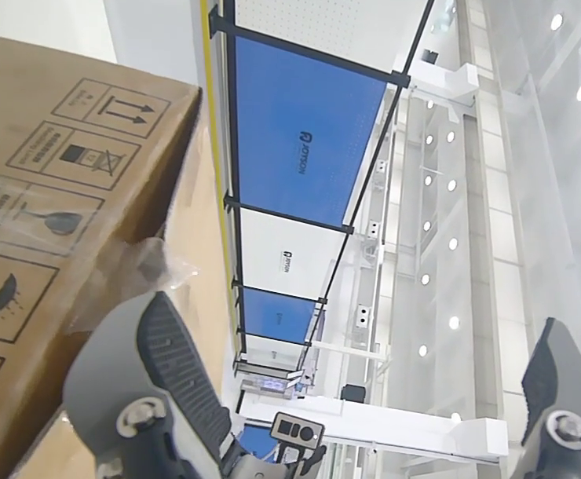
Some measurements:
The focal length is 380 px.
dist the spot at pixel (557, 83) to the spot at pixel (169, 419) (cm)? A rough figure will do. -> About 884 centimetres, straight-line.
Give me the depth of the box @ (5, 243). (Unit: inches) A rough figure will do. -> The camera is 7 inches from the box @ (5, 243).
